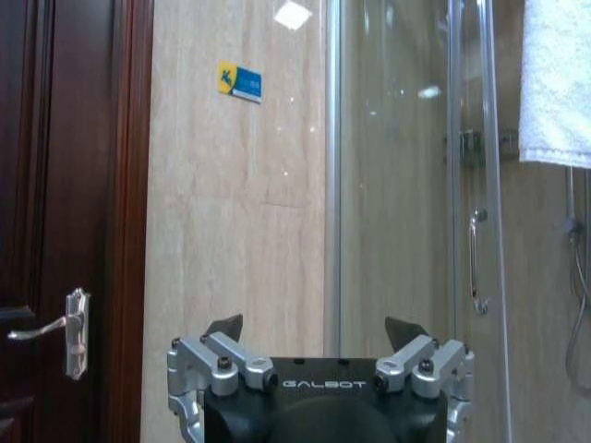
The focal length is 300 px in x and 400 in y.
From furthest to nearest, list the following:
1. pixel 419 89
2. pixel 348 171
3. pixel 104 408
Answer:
pixel 348 171
pixel 419 89
pixel 104 408

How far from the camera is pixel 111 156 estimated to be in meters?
0.676

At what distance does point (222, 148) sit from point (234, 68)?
0.170 metres

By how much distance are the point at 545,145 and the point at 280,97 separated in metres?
0.630

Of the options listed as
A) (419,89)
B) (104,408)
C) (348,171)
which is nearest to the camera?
(104,408)

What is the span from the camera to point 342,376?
0.430 ft

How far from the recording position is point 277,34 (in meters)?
0.887

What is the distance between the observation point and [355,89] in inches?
36.77

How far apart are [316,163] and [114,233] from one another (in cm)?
56.0

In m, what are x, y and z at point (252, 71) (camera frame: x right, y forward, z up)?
(-0.130, 0.836, 0.314)

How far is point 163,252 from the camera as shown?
68.8 centimetres

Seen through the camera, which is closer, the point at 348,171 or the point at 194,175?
the point at 194,175

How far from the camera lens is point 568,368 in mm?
1070

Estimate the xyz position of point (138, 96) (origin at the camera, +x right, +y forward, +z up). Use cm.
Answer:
(-35.4, 66.1, 20.8)

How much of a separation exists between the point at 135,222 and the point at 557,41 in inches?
31.87

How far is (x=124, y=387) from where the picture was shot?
2.030 ft

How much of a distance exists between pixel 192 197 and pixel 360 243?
463 millimetres

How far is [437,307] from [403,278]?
98 millimetres

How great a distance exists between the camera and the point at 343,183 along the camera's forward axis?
0.937 meters

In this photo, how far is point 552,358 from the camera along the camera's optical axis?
3.419 feet

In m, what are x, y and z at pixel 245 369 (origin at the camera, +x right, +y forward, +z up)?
(-0.024, 0.131, -0.048)

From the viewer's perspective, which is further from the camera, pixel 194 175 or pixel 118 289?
pixel 194 175

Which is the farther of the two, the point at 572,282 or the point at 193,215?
the point at 572,282
